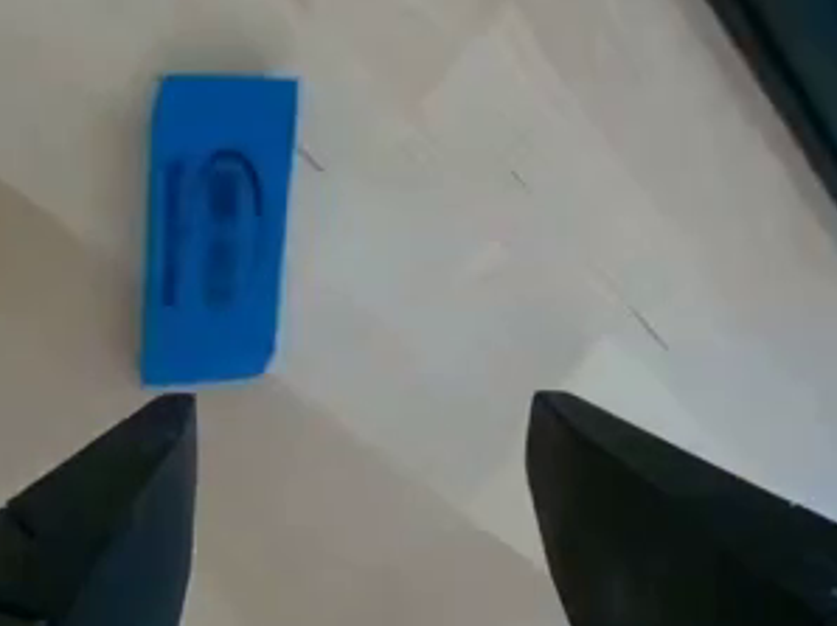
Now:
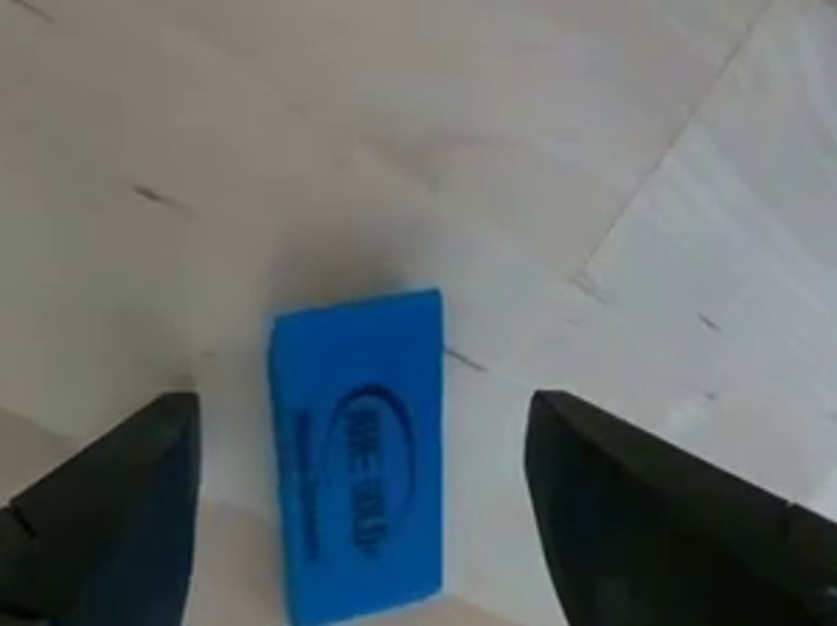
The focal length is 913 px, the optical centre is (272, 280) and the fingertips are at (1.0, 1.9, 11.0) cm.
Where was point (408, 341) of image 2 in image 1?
[267, 121]
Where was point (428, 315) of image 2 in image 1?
[285, 102]
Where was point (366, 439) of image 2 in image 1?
[225, 202]
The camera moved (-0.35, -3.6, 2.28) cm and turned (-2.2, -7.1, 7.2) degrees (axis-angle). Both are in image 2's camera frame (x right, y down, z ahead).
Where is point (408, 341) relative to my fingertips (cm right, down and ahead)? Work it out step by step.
Same point in image 1: (267, 121)
Lens distortion: small
Corrected for the turn = (267, 121) rotated by (2.2, 7.1, -7.2) degrees = (358, 78)
Shift in y = 78 - 341 = -263 px
Pixels from centre = 78 - 280 = -202 px
Depth = (focal length · move down - pixels from centre · move ahead) / shift = (913 · (-3.6) - (-202) · 2.28) / (-263) = (-3286.8 - (-460.56)) / (-263) = -2826.24 / (-263) = 10.7 cm
Right of the camera = (x - centre x) · depth / focal length = (408 - 272) · 10.7 / 913 = 1.6 cm
Down from the camera = (y - centre y) · depth / focal length = (341 - 280) · 10.7 / 913 = 0.7 cm
Offset = (right, down, depth) - fingertips = (1.6, 0.7, 10.7) - (1.0, 1.9, 11.0) = (0.6, -1.2, -0.3) cm
If I closed now, would that point be between the fingertips? maybe
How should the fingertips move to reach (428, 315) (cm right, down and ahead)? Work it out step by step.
Same point in image 1: (285, 102)
Lens distortion: small
Corrected for the turn = (285, 102) rotated by (2.2, 7.1, -7.2) degrees = (374, 56)
Shift in y = 56 - 315 = -259 px
Pixels from centre = 56 - 280 = -224 px
Depth = (focal length · move down - pixels from centre · move ahead) / shift = (913 · (-3.6) - (-224) · 2.28) / (-259) = (-3286.8 - (-510.72)) / (-259) = -2776.08 / (-259) = 10.7 cm
Right of the camera = (x - centre x) · depth / focal length = (428 - 272) · 10.7 / 913 = 1.8 cm
Down from the camera = (y - centre y) · depth / focal length = (315 - 280) · 10.7 / 913 = 0.4 cm
Offset = (right, down, depth) - fingertips = (1.8, 0.4, 10.7) - (1.0, 1.9, 11.0) = (0.8, -1.5, -0.3) cm
If I closed now, would that point be between the fingertips? maybe
